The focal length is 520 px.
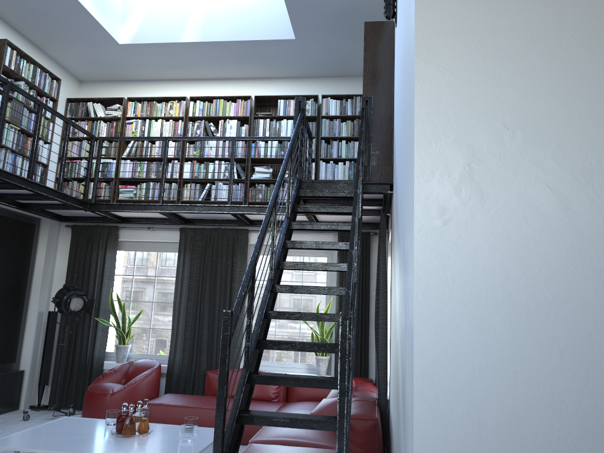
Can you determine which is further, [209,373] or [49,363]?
[49,363]

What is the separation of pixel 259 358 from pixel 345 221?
3609 mm

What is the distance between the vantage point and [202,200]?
6.82m

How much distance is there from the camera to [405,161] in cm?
272

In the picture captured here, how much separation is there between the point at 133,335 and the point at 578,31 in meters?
6.23

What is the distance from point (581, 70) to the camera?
206 centimetres

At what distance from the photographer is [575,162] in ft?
6.53

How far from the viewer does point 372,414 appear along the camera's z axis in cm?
408

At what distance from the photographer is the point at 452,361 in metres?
1.90

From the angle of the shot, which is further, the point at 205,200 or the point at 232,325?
the point at 205,200

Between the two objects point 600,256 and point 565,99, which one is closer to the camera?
point 600,256

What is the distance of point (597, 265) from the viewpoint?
1.91 metres

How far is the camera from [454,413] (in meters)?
1.87

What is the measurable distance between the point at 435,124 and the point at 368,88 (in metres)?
2.94

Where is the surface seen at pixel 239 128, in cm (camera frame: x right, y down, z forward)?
(-82, -101, 691)

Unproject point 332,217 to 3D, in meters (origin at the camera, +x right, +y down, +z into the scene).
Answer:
(0.37, 0.14, 6.38)

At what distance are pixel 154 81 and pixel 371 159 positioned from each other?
416cm

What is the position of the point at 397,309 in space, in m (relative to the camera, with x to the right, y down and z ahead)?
(0.62, 0.68, 3.42)

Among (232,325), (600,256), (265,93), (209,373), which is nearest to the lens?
(600,256)

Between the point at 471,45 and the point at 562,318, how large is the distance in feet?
3.68

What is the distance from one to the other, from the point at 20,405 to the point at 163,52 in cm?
480

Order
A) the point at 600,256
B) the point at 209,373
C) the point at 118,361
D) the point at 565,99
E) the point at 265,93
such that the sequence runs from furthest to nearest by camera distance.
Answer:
1. the point at 265,93
2. the point at 118,361
3. the point at 209,373
4. the point at 565,99
5. the point at 600,256

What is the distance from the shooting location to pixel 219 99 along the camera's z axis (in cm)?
707
